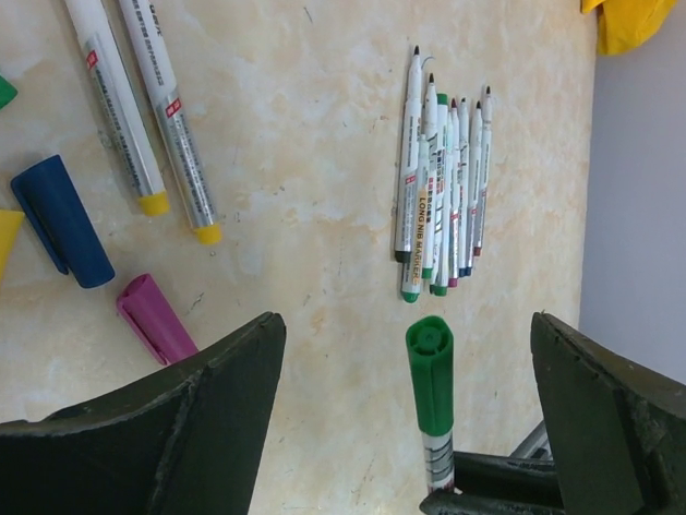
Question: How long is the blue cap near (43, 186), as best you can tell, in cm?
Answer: That's around 4.0 cm.

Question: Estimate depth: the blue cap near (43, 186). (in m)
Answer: It's 0.138 m away.

